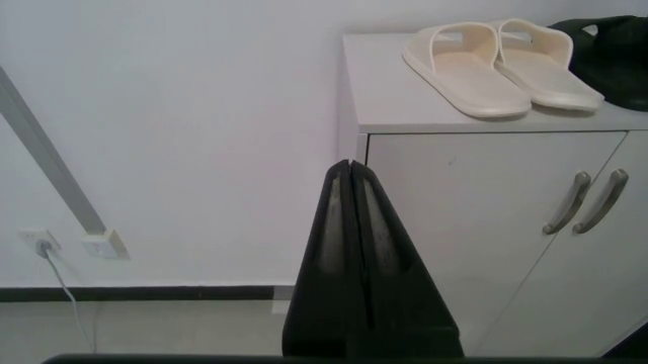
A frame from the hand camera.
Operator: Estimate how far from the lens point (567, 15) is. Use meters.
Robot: About 0.476 meters.
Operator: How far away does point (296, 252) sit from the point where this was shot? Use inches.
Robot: About 30.8 inches.
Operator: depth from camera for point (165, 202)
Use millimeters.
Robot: About 674 millimeters.
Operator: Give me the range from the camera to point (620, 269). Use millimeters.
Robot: About 430 millimeters.
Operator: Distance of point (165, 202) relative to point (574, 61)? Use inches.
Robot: About 27.4 inches.
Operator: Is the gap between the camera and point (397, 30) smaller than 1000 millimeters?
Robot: Yes.
